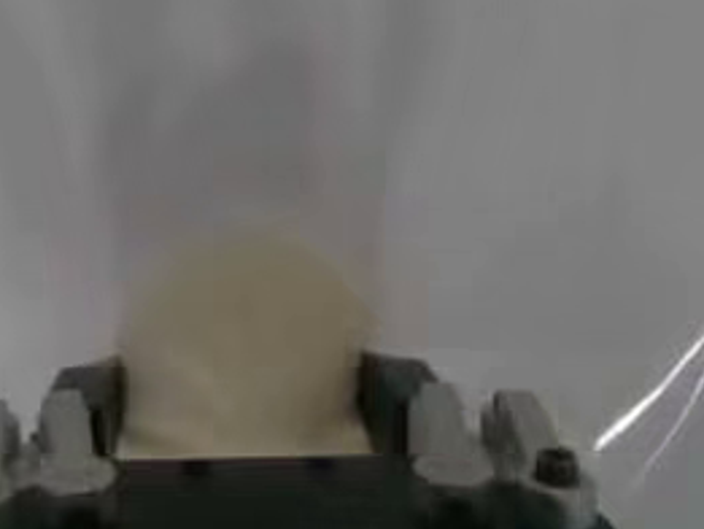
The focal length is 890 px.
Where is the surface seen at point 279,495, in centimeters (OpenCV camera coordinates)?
(-1.3, 4.0, 15.8)

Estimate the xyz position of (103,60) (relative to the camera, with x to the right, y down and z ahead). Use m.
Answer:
(-0.065, -0.053, 0.223)

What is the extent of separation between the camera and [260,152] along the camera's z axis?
0.239m

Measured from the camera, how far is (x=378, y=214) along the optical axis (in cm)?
25.3

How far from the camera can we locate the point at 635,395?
284 mm

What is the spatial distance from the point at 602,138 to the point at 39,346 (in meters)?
0.170

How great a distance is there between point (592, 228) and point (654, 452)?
0.242ft

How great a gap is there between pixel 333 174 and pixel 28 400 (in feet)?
0.335

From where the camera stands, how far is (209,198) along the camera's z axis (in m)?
0.236

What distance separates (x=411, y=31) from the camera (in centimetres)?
24.8

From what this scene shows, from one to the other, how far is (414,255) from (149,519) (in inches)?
5.10

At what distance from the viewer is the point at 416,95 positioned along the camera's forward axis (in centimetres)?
25.1

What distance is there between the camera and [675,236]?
279mm

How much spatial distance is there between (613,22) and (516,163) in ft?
0.161

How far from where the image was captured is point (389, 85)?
24.9 cm

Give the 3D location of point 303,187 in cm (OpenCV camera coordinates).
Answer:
(-1.4, -2.1, 24.5)

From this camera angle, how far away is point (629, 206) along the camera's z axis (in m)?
0.274
